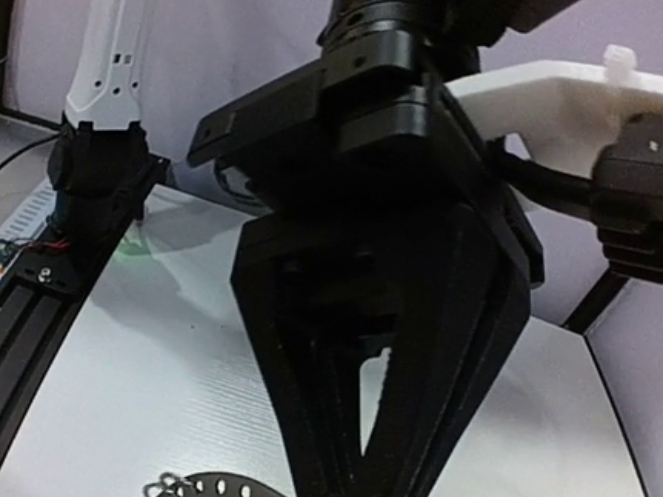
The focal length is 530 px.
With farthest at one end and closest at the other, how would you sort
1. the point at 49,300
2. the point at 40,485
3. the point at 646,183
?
1. the point at 49,300
2. the point at 40,485
3. the point at 646,183

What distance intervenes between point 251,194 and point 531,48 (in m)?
0.611

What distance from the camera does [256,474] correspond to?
0.397 meters

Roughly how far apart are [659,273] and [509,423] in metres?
0.525

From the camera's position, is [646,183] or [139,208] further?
[139,208]

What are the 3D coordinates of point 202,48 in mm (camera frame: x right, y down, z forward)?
(-158, -250, 611)

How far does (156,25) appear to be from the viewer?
59.5cm

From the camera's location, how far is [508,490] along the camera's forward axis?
0.486 meters

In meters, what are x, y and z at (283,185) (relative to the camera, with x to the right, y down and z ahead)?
(-0.011, -0.015, 0.126)

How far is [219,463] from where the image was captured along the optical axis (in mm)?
392

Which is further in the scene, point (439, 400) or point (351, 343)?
point (351, 343)

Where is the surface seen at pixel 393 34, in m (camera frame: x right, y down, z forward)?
(0.013, -0.045, 0.103)

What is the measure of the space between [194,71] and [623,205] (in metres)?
0.618

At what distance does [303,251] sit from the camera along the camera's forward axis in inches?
4.99

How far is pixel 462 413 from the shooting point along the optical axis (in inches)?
4.64

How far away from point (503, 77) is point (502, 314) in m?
0.057

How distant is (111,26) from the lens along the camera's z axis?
37.9cm

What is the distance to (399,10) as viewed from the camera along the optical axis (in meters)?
0.155

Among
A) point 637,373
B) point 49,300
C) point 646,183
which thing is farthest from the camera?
point 637,373

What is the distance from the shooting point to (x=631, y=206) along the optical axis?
94mm

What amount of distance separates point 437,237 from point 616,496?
2.042 ft

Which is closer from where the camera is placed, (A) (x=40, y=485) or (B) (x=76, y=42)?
(A) (x=40, y=485)

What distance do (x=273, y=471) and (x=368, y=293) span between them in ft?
1.107
